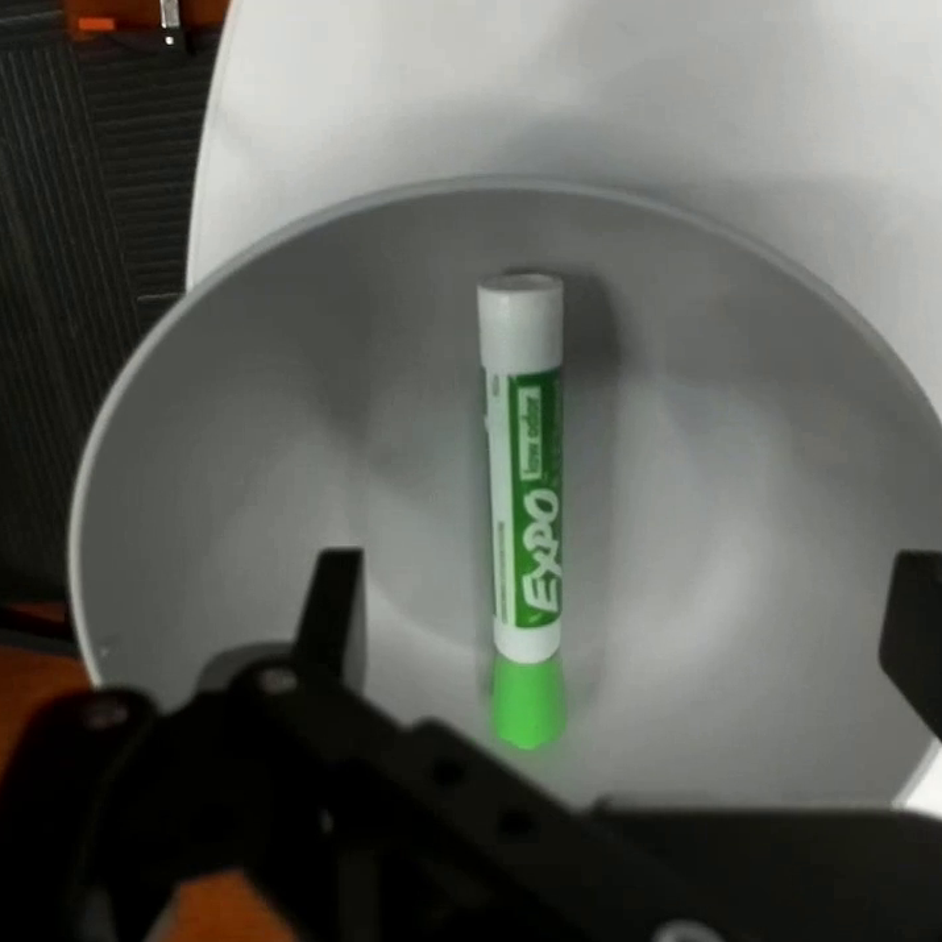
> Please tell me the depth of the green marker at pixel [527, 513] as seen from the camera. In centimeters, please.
21.6 cm, roughly.
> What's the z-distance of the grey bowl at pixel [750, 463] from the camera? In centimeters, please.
22.6 cm.
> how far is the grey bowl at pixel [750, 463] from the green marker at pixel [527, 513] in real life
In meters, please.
Just about 0.055 m.
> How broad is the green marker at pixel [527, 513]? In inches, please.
Looks like 0.6 in.
